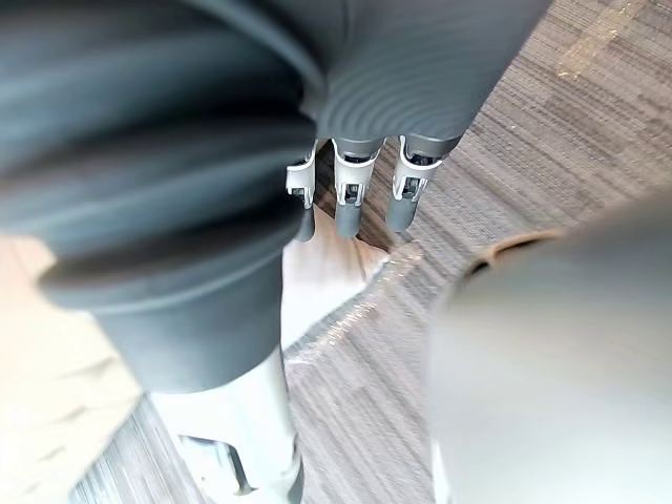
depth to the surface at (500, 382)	8.7 cm
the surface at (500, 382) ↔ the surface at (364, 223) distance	55.2 cm
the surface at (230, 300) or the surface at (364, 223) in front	the surface at (230, 300)
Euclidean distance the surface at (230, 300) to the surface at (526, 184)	56.6 cm
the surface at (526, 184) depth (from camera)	50.0 cm
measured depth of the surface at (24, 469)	79.6 cm
